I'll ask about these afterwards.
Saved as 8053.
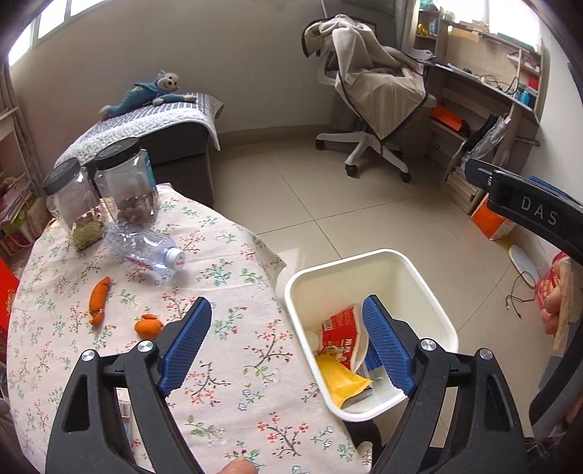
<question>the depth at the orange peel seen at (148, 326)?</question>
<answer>About 22.4 cm.</answer>
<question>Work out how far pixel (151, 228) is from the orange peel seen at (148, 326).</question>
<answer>About 20.4 cm.</answer>
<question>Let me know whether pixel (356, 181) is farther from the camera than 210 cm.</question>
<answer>No.</answer>
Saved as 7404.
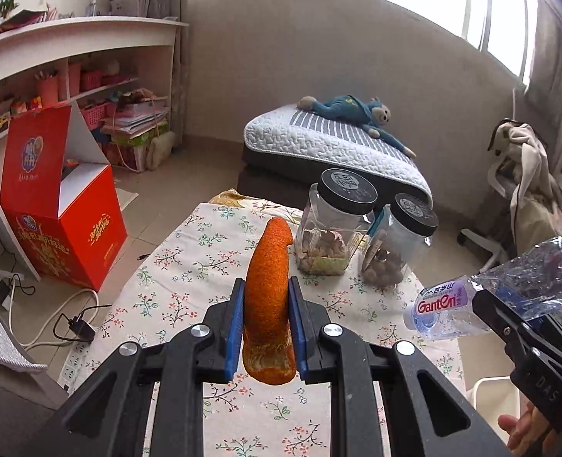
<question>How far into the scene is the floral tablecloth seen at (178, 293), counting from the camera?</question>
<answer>Roughly 32.8 cm.</answer>
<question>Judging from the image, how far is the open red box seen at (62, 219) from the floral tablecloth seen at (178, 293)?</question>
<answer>Just about 33.8 cm.</answer>
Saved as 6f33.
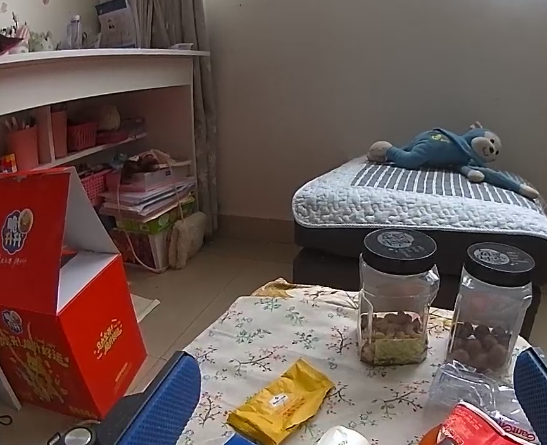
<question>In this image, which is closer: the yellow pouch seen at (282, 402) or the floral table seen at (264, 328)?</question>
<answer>That's the yellow pouch.</answer>
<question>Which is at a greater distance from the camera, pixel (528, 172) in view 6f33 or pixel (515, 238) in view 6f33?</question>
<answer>Pixel (528, 172) in view 6f33 is the more distant one.</answer>
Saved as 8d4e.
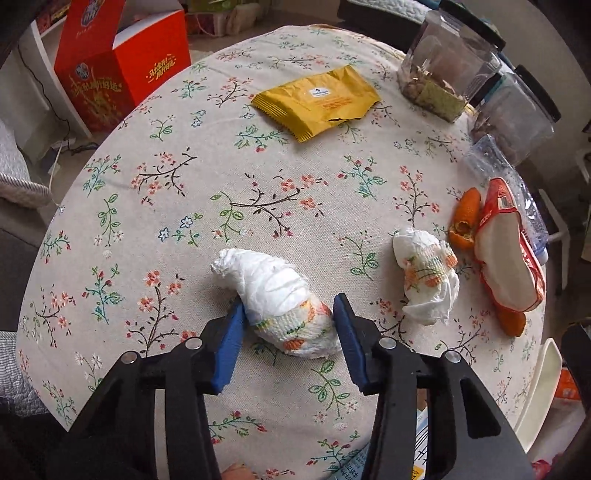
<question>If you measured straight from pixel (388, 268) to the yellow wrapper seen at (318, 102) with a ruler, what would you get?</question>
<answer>~15.7 cm</answer>
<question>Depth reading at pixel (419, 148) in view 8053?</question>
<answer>Estimated at 128.2 cm.</answer>
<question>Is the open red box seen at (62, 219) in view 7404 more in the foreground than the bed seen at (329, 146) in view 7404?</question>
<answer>Yes.</answer>
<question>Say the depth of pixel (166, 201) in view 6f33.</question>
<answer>The camera is 128.6 cm from pixel (166, 201) in view 6f33.</answer>
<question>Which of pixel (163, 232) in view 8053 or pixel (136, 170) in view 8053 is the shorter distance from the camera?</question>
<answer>pixel (136, 170) in view 8053</answer>
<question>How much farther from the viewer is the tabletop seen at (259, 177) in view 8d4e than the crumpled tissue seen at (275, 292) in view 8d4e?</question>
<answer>Roughly 5.2 cm.</answer>
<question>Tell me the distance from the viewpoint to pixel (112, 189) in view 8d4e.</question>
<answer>About 14.0 cm.</answer>
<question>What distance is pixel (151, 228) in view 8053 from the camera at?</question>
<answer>Its depth is about 36.0 cm.</answer>
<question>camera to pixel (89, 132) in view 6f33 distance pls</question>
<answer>I'd estimate 121.4 cm.</answer>
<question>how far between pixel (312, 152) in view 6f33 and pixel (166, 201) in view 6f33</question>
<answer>I'd say 53.5 cm.</answer>
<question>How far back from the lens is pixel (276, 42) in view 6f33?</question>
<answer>The depth is 129.2 cm.</answer>
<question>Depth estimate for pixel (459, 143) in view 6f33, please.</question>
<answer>I'd say 94.2 cm.</answer>
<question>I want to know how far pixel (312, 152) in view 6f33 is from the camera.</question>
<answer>I'd estimate 137.8 cm.</answer>
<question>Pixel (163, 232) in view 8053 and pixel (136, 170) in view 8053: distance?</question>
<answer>12.1 cm</answer>
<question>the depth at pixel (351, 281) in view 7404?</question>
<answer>It's about 41.3 cm away.</answer>
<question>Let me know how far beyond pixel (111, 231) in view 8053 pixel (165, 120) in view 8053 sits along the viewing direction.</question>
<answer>It's 19.0 cm deeper.</answer>
